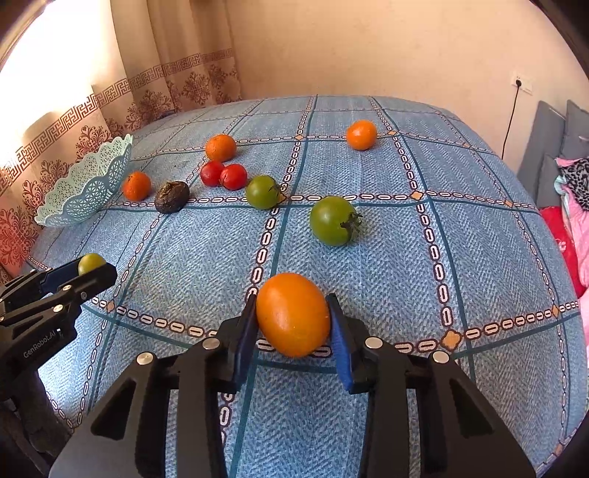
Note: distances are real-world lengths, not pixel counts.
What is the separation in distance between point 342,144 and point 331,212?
163 millimetres

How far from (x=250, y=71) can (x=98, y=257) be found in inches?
46.23

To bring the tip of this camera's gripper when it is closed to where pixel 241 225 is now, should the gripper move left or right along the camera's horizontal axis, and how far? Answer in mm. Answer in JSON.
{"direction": "left", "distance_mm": 44}

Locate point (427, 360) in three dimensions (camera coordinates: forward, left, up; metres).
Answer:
(0.064, -0.049, -0.043)

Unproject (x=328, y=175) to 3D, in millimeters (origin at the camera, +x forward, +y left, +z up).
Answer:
(221, -36, 68)

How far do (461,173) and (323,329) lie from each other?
0.23m

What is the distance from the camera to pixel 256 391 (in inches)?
4.12

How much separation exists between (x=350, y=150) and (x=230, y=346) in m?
0.24

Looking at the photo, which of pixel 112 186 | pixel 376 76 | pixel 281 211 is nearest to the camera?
pixel 281 211

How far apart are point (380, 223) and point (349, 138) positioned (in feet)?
0.42

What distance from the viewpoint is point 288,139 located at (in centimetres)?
28.5

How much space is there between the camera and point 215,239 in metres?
0.18

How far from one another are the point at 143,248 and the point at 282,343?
167 mm

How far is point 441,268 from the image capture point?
13.3cm

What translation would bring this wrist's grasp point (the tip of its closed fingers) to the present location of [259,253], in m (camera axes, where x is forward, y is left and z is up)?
(0.038, 0.026, 0.028)

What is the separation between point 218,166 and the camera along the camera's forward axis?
22.2 centimetres

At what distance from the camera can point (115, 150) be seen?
302 mm

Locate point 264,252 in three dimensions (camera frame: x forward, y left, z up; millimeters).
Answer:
(167, 20, -7)

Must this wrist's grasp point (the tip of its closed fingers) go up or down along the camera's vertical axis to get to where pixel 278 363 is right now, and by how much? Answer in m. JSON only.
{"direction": "down", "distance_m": 0.032}

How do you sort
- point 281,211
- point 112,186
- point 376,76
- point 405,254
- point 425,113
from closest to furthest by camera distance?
1. point 405,254
2. point 281,211
3. point 112,186
4. point 425,113
5. point 376,76

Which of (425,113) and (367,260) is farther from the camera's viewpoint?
(425,113)

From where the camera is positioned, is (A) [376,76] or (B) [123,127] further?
(A) [376,76]

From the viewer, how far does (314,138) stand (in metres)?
0.28

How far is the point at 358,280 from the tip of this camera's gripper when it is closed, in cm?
4.4

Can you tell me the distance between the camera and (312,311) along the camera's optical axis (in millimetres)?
98

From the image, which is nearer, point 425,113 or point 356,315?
point 356,315

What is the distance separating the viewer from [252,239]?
0.18 meters
